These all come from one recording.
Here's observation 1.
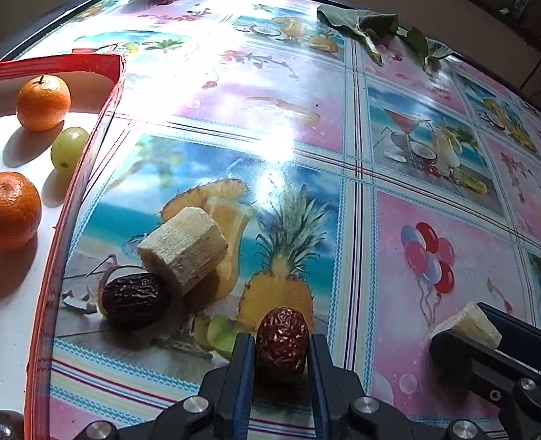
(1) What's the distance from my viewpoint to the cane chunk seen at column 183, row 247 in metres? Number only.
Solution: 0.119
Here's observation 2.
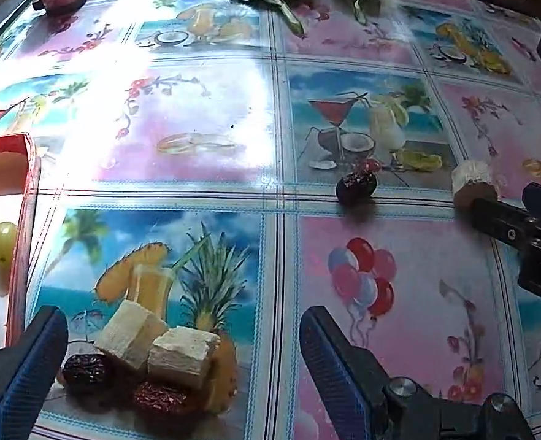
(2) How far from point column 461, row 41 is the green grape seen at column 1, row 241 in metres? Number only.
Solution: 0.471
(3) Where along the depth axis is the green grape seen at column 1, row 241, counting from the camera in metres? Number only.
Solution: 0.176
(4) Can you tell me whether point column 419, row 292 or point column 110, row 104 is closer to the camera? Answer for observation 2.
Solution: point column 419, row 292
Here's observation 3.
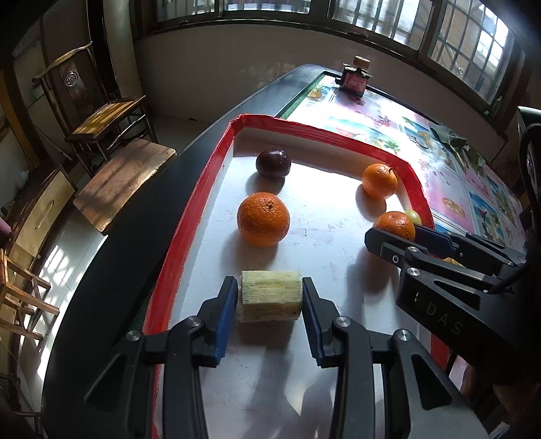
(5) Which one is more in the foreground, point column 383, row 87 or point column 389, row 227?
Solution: point column 389, row 227
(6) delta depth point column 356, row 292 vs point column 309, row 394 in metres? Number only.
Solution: 0.039
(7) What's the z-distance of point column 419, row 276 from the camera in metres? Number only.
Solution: 0.072
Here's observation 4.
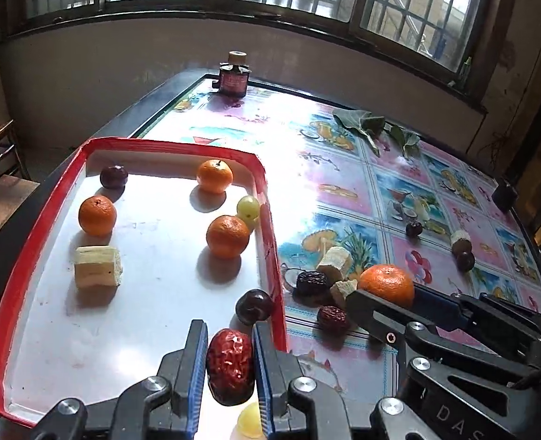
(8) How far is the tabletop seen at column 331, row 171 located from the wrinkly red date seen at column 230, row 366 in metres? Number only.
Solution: 0.344
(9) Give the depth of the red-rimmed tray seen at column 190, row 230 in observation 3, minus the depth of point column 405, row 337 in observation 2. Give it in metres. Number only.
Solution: -0.053
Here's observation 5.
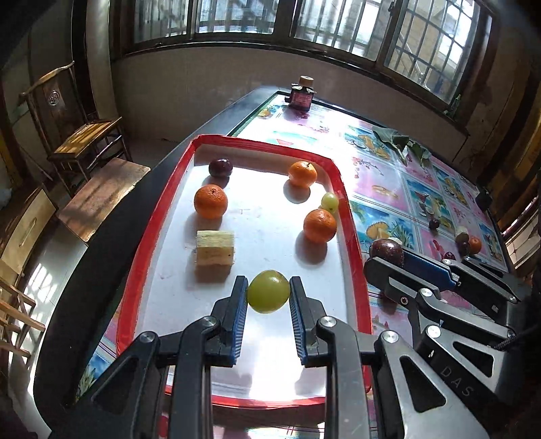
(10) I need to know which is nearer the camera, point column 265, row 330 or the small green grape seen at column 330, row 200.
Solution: point column 265, row 330
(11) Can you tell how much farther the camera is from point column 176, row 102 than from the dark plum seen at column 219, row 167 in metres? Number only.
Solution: 0.977
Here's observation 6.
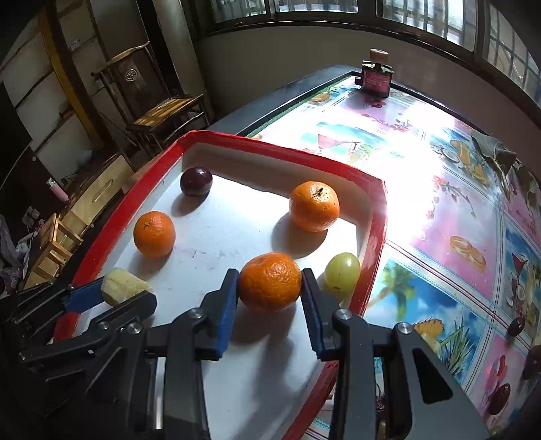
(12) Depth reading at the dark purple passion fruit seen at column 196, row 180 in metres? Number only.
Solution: 0.171
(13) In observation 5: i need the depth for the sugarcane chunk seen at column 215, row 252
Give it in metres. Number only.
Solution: 0.174
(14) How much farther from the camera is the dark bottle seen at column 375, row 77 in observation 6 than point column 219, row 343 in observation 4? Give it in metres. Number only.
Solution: 0.155
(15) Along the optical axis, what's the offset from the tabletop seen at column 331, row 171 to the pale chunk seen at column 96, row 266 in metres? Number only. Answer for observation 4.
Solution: -0.222
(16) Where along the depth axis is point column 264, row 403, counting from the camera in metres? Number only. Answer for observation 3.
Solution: 0.098
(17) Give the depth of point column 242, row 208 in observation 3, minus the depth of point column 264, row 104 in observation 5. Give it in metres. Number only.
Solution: -0.325
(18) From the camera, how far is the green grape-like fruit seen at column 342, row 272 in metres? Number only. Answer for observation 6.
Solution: 0.121
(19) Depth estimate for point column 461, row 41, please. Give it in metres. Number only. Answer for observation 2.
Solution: 0.360
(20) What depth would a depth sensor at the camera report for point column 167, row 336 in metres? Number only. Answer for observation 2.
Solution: 0.155
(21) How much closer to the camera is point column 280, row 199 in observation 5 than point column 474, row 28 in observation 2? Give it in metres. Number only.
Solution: 0.128
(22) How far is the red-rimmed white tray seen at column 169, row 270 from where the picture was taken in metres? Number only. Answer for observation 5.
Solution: 0.180
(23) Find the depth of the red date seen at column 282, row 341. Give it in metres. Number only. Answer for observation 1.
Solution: 0.111
